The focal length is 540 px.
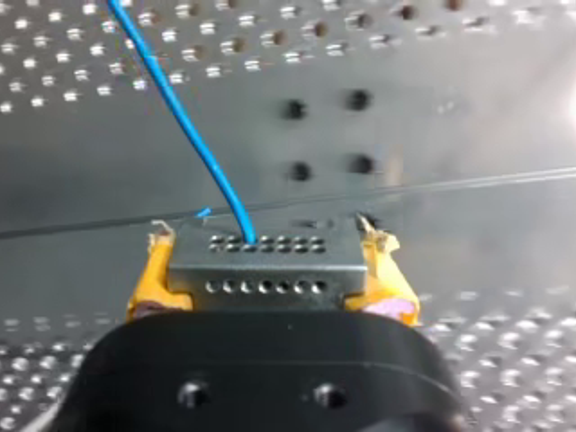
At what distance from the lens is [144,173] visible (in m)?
0.294

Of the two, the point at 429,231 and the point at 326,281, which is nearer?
the point at 326,281

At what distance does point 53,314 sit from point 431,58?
25.3 cm

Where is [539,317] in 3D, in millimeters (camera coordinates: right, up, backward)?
(122, -50, -268)

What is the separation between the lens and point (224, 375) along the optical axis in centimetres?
7.6

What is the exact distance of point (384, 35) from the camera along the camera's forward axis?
0.258m

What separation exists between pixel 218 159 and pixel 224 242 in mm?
163

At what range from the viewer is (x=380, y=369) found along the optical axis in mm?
78

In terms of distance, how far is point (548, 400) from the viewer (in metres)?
0.276

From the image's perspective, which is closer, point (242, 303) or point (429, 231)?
point (242, 303)

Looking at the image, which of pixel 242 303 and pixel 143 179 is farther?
pixel 143 179

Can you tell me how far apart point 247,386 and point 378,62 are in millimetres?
216

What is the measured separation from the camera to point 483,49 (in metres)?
0.253

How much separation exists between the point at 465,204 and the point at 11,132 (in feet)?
0.818

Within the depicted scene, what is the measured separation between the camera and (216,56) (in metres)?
0.274

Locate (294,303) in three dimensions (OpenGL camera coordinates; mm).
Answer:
(1, -19, -119)

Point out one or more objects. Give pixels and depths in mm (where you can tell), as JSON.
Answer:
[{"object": "blue cable", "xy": [173, 108]}, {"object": "grey connector", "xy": [263, 265], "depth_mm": 115}]

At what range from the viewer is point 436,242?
26.8 cm
